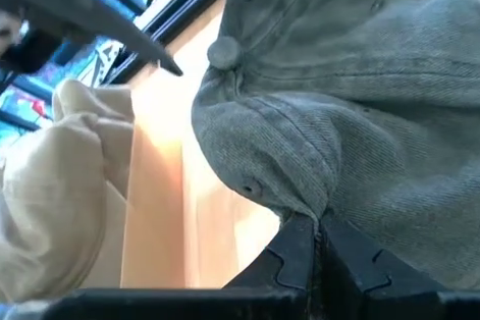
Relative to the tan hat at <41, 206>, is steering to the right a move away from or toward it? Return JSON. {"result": "away from"}
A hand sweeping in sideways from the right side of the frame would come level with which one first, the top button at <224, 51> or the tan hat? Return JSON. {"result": "the top button"}
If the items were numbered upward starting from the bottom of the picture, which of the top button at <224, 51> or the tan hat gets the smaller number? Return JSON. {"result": "the tan hat"}
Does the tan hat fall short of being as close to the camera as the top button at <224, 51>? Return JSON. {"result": "yes"}
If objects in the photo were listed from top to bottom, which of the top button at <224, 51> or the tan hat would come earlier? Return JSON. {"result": "the top button"}
